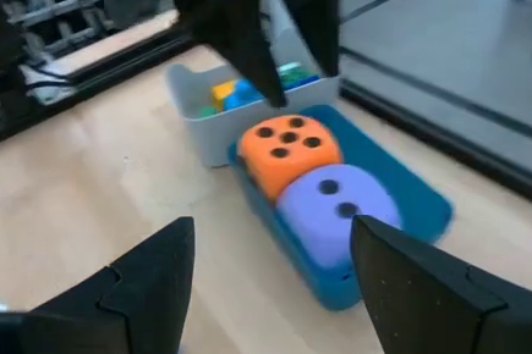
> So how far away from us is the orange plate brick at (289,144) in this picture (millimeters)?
364
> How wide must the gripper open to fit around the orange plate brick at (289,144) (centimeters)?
8.5
